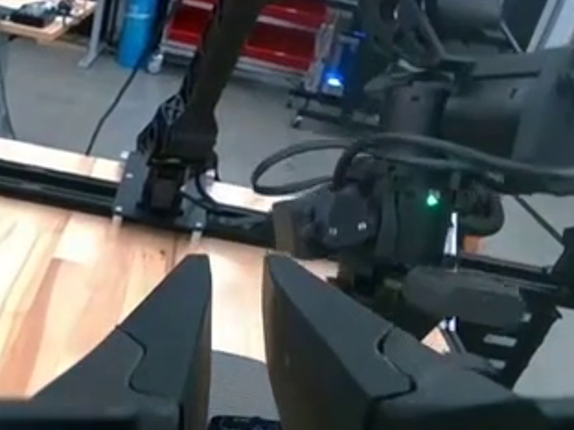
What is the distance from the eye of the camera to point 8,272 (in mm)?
616

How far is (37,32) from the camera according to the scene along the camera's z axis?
1.818 m

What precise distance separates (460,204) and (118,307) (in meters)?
0.385

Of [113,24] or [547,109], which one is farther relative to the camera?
[113,24]

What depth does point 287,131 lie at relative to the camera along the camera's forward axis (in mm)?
3996

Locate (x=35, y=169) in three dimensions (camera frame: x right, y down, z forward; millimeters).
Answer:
(-358, -63, 802)

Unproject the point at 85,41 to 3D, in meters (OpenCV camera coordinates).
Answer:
(-1.590, -1.374, 4.450)

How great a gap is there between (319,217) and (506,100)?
4.80 inches

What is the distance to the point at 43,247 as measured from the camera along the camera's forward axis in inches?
26.62

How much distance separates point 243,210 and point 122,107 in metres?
3.096

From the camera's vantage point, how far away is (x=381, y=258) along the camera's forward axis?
0.377 m

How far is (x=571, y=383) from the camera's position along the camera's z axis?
2.327m

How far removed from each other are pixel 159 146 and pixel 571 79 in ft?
1.694

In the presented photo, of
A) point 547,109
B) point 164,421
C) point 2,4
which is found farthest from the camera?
point 2,4

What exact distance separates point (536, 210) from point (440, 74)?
3.646m

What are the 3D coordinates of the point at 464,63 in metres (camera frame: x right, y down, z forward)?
(0.102, -0.090, 0.368)

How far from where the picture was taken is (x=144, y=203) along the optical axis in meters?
0.792

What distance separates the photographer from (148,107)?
12.555 feet

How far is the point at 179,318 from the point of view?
77 millimetres

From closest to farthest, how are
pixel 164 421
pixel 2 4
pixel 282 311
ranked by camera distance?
pixel 164 421 → pixel 282 311 → pixel 2 4

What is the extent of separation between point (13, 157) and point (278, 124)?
3.346 metres

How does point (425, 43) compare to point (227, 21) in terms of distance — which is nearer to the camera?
point (425, 43)

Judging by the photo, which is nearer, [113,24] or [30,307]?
[30,307]
